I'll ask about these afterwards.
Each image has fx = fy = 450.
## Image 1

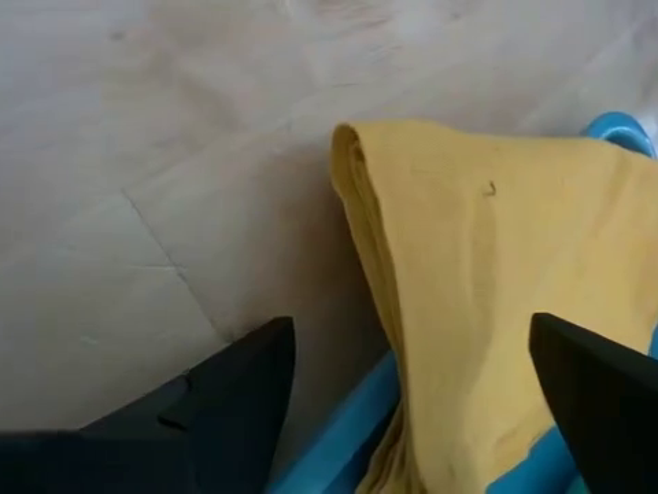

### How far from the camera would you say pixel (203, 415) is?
about 6.4 cm

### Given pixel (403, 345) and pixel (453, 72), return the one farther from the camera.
pixel (453, 72)

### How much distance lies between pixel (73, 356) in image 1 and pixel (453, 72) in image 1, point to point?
about 14.0 cm

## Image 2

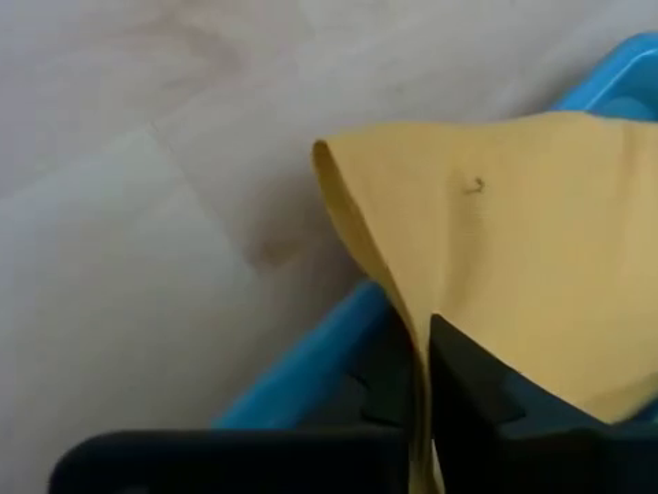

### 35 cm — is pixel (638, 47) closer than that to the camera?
yes

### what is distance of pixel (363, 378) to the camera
about 7.2 cm

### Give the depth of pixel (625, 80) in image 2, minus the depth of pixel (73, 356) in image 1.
9.8 cm

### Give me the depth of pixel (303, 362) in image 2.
about 10.1 cm

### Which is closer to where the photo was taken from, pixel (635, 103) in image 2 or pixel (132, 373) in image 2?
pixel (132, 373) in image 2

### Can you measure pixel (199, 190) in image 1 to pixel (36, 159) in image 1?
about 2.9 cm

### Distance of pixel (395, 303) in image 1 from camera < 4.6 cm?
no

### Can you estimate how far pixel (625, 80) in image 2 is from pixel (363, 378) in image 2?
about 19.3 cm

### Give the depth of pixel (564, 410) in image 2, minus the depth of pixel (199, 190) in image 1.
-4.1 cm

